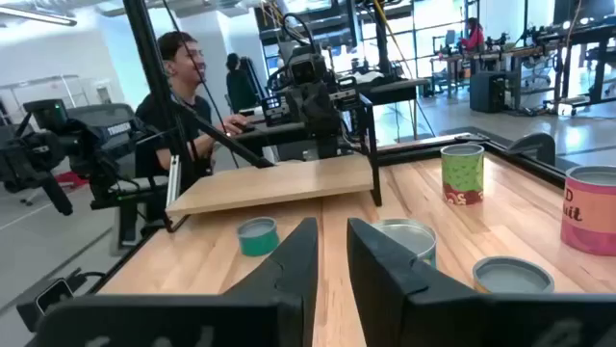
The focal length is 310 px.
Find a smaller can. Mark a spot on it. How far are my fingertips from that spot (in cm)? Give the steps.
Where the fingertips would meet: at (335, 230), depth ~ 10.9 cm
Smaller can: at (589, 203), depth ~ 33.8 cm
Forward = object depth - fingertip depth = 33.8 - 10.9 = 22.9 cm
Right of the fingertips ~ 30.0 cm
Down from the fingertips ~ 1.1 cm
Total distance = sqrt(forward**2 + right**2 + down**2) = sqrt(22.9**2 + 30.0**2 + 1.1**2) = 37.8 cm
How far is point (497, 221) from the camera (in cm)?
44.7
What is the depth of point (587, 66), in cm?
413.2
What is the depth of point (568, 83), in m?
4.231
